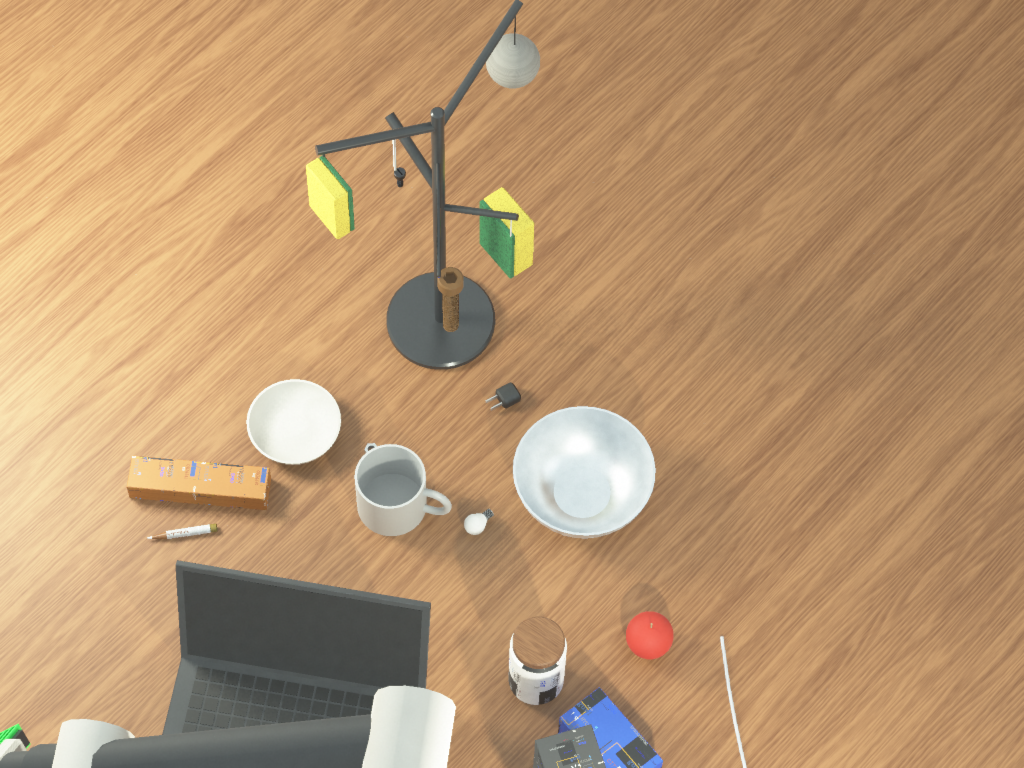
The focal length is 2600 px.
Question: Distance between the bolt at <450, 296> and the sponge at <330, 197> please
(Unit: meters) No need to be exact. Leave out the unit.
Answer: 0.2

Question: Quick one: depth of the jar at <537, 660> in meters? No need to be exact. Leave out the unit.
Answer: 3.1

Question: From where this photo was taken, how far away is the sponge at <330, 197> in meters? No need to be exact. Leave out the unit.
Answer: 3.0

Question: What's the camera depth reading for the bolt at <450, 296> in meters? No need to be exact. Leave out the unit.
Answer: 3.1

Question: What distance is there between the surface at <267, 673> and the jar at <537, 660> in meters? No need to be exact. Leave out the unit.
Answer: 0.4

Question: Estimate how far from the lens the surface at <966, 101> is. (Unit: meters) No need to be exact. Leave out the unit.
Answer: 3.7

Question: Given 6 m, is the surface at <267, 673> nearer the camera than that? Reply YES or NO.
Answer: YES

